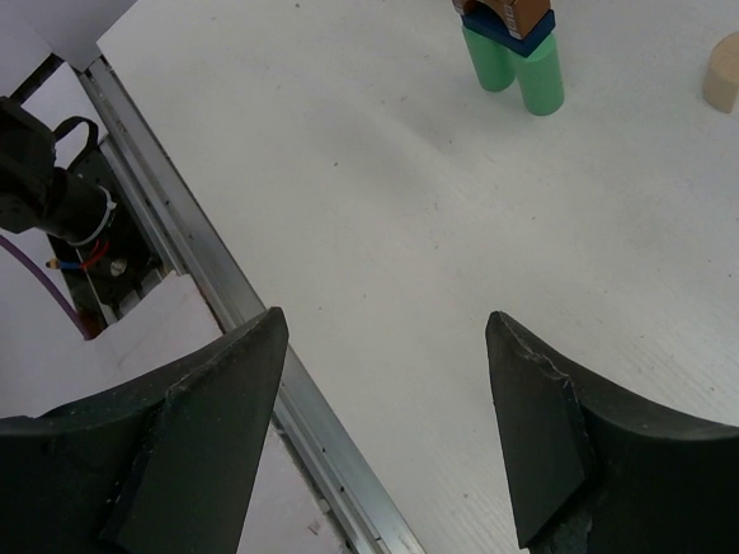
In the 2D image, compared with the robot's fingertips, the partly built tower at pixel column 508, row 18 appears higher.
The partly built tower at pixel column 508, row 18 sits 234mm from the gripper's fingertips.
